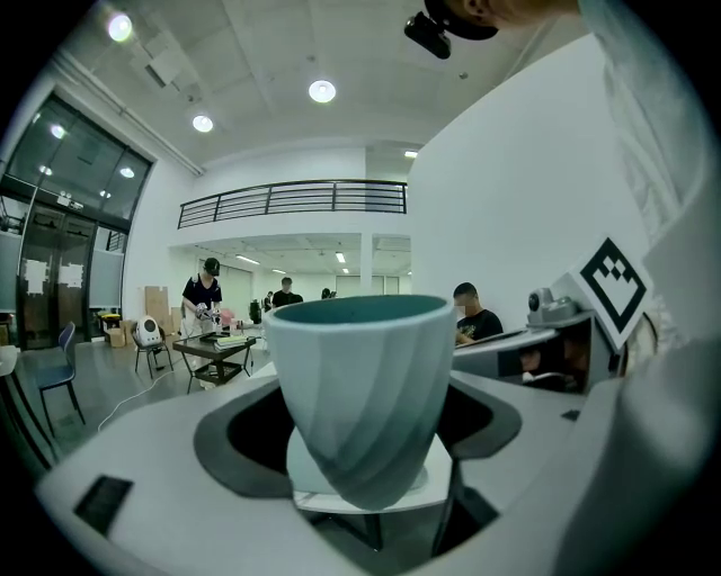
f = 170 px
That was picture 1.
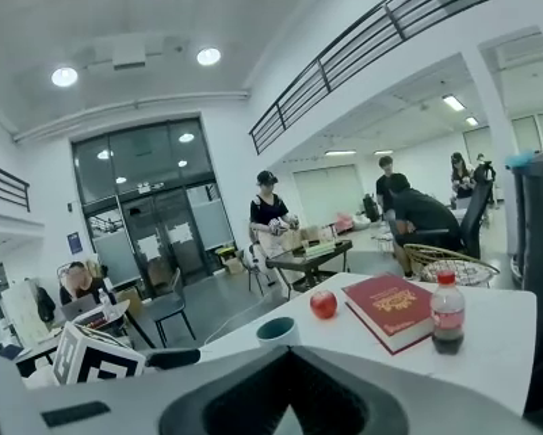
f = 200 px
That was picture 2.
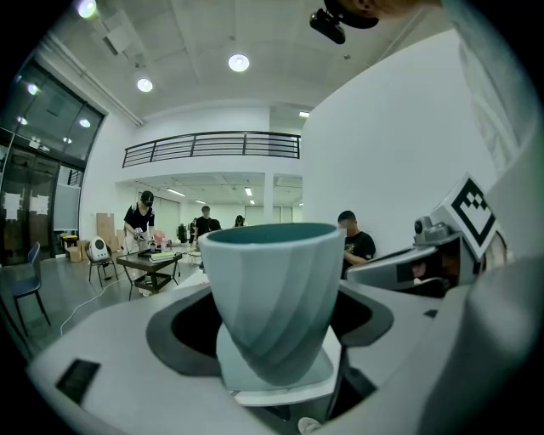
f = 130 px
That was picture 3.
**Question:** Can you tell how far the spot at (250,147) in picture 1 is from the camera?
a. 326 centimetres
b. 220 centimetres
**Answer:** a

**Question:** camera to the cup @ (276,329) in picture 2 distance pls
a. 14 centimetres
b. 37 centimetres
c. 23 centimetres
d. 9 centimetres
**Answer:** b

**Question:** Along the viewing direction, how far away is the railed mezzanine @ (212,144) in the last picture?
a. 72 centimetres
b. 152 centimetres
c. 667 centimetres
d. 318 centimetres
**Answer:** d

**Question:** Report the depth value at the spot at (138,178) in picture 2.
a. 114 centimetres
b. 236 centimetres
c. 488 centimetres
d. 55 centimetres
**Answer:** c

